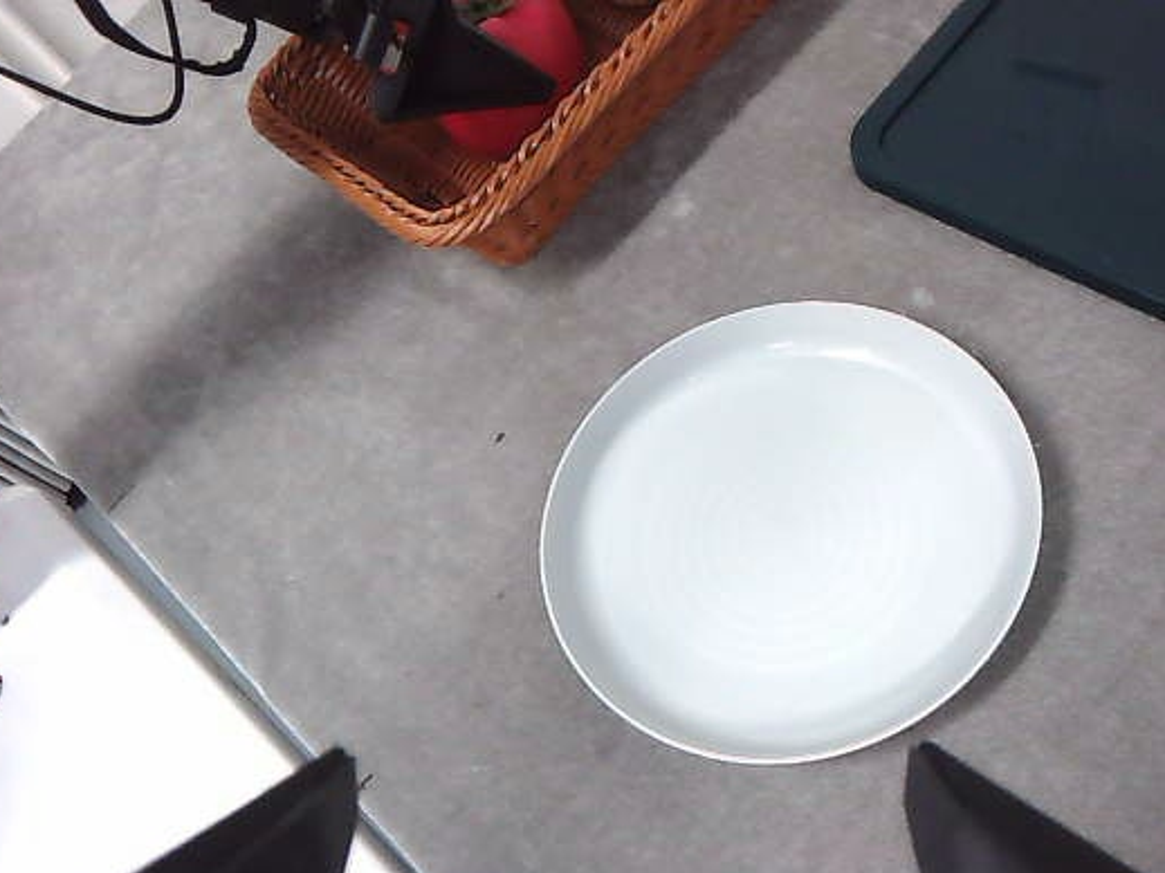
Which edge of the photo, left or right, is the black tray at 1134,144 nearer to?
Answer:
Right
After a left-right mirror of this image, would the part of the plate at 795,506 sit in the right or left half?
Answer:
Left
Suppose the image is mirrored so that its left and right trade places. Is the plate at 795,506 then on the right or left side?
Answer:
Left
